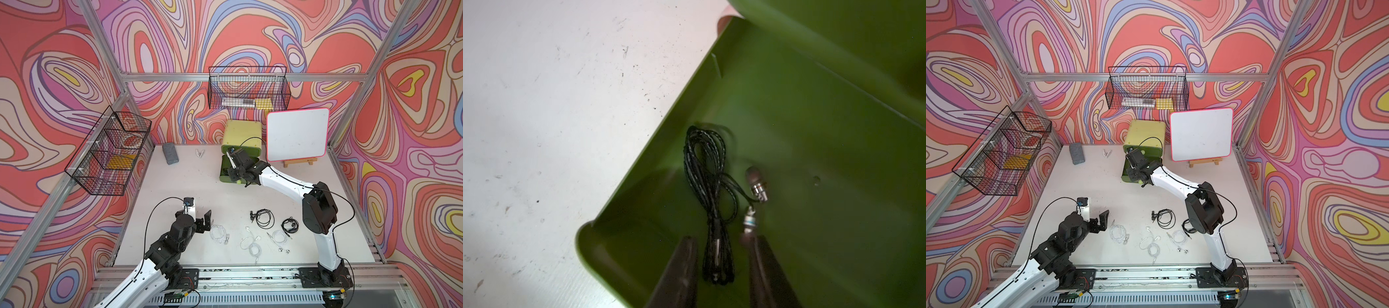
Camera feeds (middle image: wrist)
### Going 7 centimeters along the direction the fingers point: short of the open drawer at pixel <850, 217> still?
No

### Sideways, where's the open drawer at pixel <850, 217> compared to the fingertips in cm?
Measured left/right from the fingertips, the open drawer at pixel <850, 217> sits 8.1 centimeters right.

